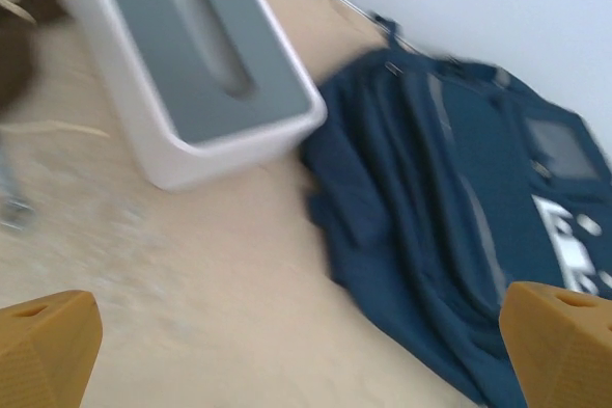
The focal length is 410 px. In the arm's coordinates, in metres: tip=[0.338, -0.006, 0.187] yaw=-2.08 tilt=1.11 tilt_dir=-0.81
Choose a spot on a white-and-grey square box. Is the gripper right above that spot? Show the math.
White-and-grey square box: pixel (197, 65)
Spot straight below the gripper: (140, 371)
Offset right in the image ~ -0.011 m (as if seen from straight overhead; perspective puts the point's pixel right of the landing spot)
Offset up in the image ~ 0.168 m
Image right, in the arm's axes = (cos(yaw), sin(yaw)) = (cos(-2.08), sin(-2.08)) = (-0.487, -0.873)
Image up, in the arm's axes = (-sin(yaw), cos(yaw)) = (0.873, -0.487)
Move = offset right * image right + offset up * image up = -0.011 * (-0.487, -0.873) + 0.168 * (0.873, -0.487) = (0.152, -0.072) m
New position = tip + move = (0.338, -0.006) + (0.152, -0.072) = (0.490, -0.078) m
Distance to move = sqrt(0.152**2 + (-0.072)**2) = 0.168 m
Lined up (within 0.02 m)? 0.168 >= 0.02, so no
